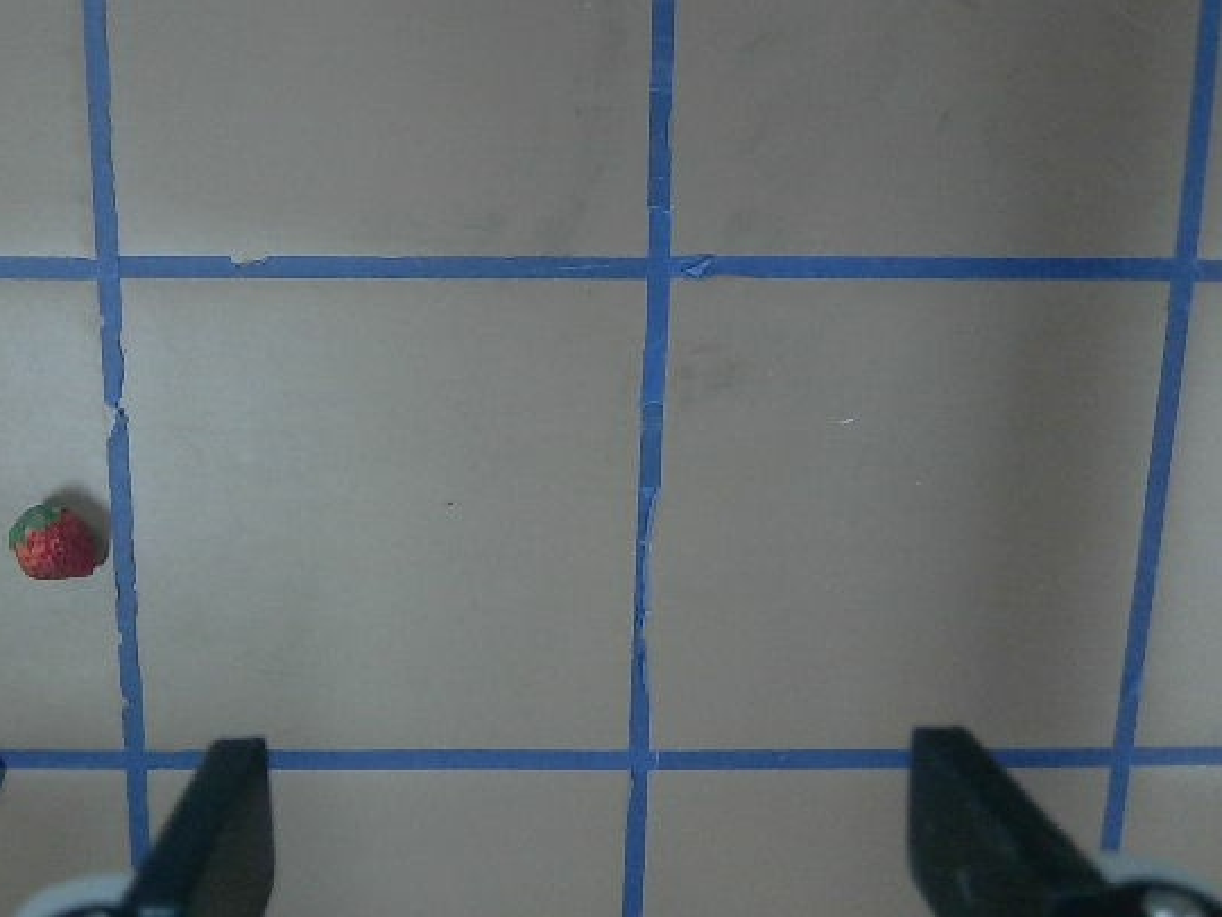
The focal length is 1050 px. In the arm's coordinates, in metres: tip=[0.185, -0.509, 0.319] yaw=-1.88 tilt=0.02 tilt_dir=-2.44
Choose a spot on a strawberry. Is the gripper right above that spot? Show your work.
Strawberry: pixel (55, 546)
Where the gripper would land: (526, 427)
Error right in the image: about -0.207 m
Error up in the image: about -0.044 m
Image right, in the arm's axes = (cos(yaw), sin(yaw)) = (cos(-1.88), sin(-1.88)) = (-0.304, -0.953)
Image up, in the arm's axes = (-sin(yaw), cos(yaw)) = (0.953, -0.304)
Move = error right * image right + error up * image up = -0.207 * (-0.304, -0.953) + (-0.044) * (0.953, -0.304) = (0.021, 0.211) m
New position = tip + move = (0.185, -0.509) + (0.021, 0.211) = (0.206, -0.298) m
Distance to move = sqrt(0.021^2 + 0.211^2) = 0.212 m
Lined up (within 0.02 m)? 0.212 >= 0.02, so no
